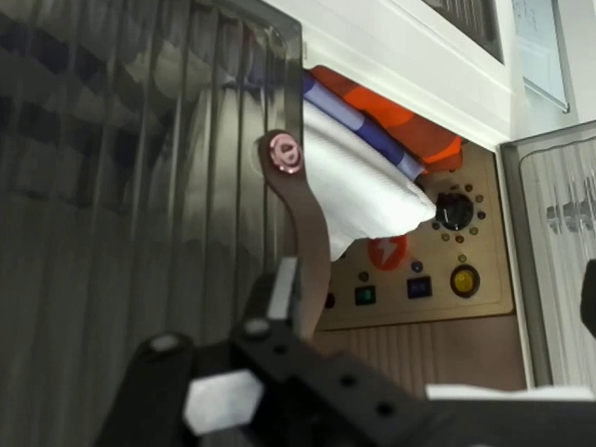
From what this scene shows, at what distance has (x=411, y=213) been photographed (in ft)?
1.045

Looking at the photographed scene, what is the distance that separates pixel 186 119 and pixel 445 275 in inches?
9.46

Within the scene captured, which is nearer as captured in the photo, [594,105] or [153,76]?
[153,76]

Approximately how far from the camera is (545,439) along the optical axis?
0.083 metres

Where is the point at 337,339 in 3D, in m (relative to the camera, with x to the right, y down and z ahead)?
(0.034, 0.099, 0.434)

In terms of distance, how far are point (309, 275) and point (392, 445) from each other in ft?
0.329

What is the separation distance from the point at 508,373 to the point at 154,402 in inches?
11.33

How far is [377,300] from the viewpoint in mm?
402

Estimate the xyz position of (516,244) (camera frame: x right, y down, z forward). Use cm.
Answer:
(14.3, 1.4, 32.1)

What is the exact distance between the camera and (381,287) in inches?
15.69

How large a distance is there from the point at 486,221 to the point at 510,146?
5.4cm

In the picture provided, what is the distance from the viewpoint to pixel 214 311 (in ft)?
0.554

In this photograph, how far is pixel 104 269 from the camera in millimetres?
153

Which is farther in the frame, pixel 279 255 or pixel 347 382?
pixel 279 255

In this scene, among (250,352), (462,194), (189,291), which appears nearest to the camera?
(250,352)

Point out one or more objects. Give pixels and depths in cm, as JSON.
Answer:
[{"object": "brown strap", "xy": [309, 225], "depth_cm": 18.3}, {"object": "cabinet", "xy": [386, 65], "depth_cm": 27.0}]

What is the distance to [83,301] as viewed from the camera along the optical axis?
0.483 ft

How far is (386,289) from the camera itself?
395 millimetres
